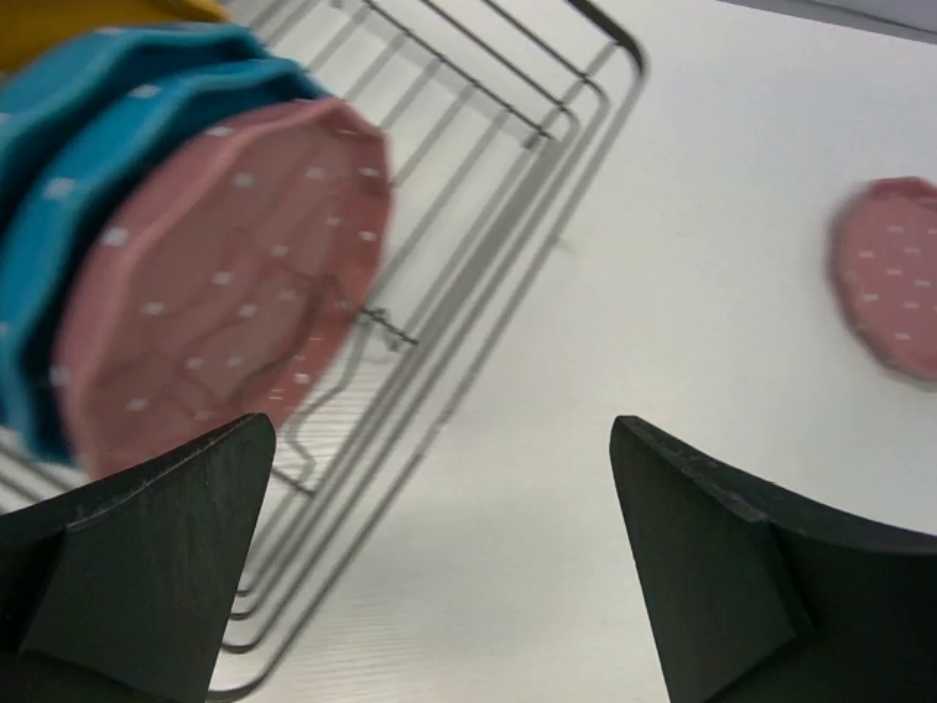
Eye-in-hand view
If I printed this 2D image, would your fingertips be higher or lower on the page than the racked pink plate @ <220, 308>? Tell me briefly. In the 2D image, the fingertips appear lower than the racked pink plate @ <220, 308>.
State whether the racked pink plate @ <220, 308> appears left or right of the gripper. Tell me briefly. Looks like left.
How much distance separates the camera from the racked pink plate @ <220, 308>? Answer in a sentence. That's 21.7 centimeters.
